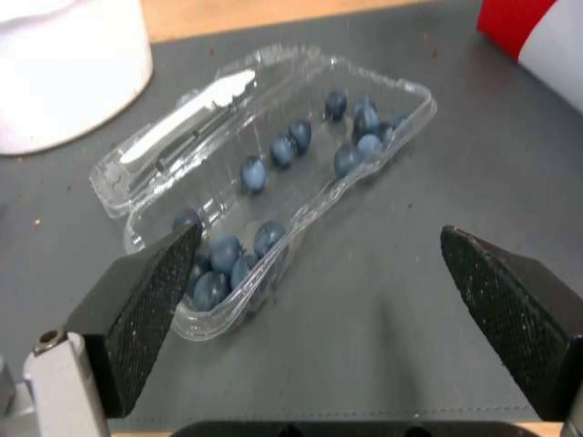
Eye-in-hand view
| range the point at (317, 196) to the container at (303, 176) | 2.1cm. |
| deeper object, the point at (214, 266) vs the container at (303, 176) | The container at (303, 176). |
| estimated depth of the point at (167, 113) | 30.5cm. |
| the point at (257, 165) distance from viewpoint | 21.1cm. |
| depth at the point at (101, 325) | 6.8cm. |
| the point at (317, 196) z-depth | 20.7cm. |
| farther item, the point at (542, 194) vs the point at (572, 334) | The point at (542, 194). |
